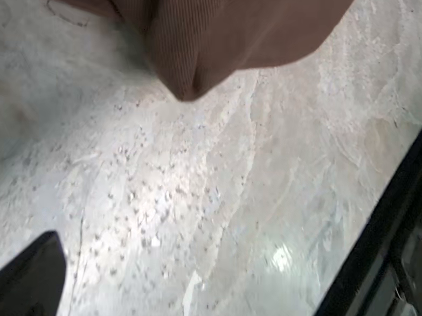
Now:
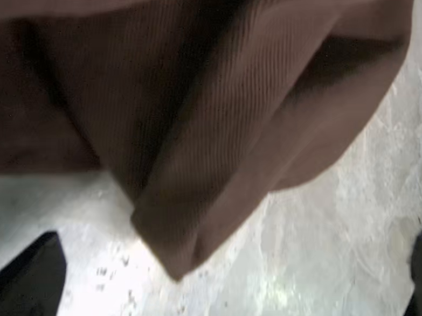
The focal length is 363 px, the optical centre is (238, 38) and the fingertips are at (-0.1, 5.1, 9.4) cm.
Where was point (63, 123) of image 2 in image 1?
out of view
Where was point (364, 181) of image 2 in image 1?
[344, 81]
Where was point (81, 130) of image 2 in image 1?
out of view
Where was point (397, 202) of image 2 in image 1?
[374, 104]
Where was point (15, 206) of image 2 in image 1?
[49, 44]
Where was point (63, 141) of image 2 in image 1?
out of view
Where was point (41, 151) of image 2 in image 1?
out of view
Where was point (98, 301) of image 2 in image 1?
[116, 129]
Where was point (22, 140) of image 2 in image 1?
out of view
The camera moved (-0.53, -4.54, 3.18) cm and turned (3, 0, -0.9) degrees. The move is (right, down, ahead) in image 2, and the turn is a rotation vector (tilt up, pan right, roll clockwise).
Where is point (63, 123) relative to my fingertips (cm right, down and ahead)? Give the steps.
Same point in image 1: out of view, so can't triangulate
Depth ≈ 13.0 cm
Right of the camera ≈ -6.2 cm
Down from the camera ≈ 2.8 cm
Offset = (right, down, depth) − fingertips = (-6.2, 2.8, 13.0) − (-0.1, 5.1, 9.4) = (-6.1, -2.3, 3.6) cm
Between the fingers? no
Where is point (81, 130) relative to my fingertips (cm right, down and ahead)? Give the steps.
Same point in image 1: out of view, so can't triangulate
Depth ≈ 12.9 cm
Right of the camera ≈ -5.6 cm
Down from the camera ≈ 3.0 cm
Offset = (right, down, depth) − fingertips = (-5.6, 3.0, 12.9) − (-0.1, 5.1, 9.4) = (-5.5, -2.1, 3.5) cm
Between the fingers? no
